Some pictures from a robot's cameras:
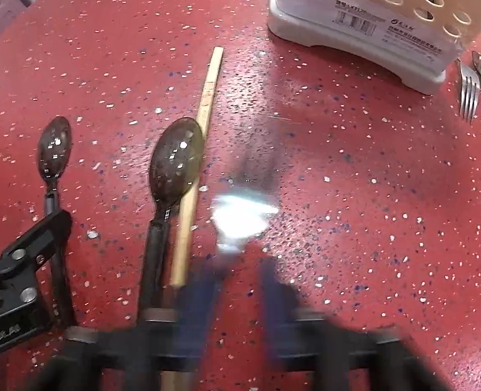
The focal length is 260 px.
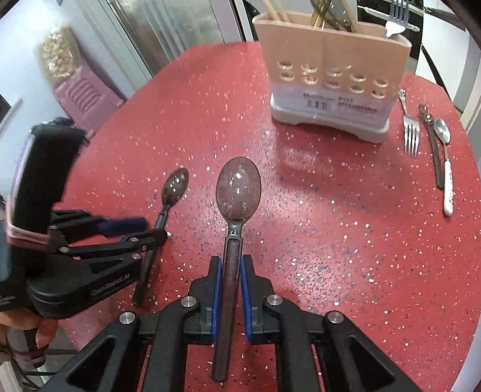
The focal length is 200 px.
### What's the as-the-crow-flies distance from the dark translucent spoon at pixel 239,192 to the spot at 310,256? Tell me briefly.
That's roughly 0.085 meters.

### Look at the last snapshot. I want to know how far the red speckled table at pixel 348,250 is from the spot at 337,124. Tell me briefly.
0.145 meters or so.

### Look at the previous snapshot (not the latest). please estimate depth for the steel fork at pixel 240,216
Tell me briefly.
That's 0.144 meters.

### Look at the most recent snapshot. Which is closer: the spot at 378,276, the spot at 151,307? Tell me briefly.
The spot at 378,276 is in front.

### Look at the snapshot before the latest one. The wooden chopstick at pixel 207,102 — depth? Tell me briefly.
Depth: 0.162 meters.

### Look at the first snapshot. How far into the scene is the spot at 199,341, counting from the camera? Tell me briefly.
That's 0.074 meters.

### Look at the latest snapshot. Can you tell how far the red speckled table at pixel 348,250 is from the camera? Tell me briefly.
Its depth is about 0.156 meters.

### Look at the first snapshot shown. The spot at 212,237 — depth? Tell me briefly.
It's 0.141 meters away.

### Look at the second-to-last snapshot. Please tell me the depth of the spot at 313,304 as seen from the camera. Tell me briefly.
Around 0.131 meters.

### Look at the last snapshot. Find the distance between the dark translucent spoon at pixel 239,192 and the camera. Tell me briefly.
Depth: 0.142 meters.

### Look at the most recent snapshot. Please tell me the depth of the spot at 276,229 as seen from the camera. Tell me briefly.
That's 0.181 meters.

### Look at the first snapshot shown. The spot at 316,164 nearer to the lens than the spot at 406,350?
No.

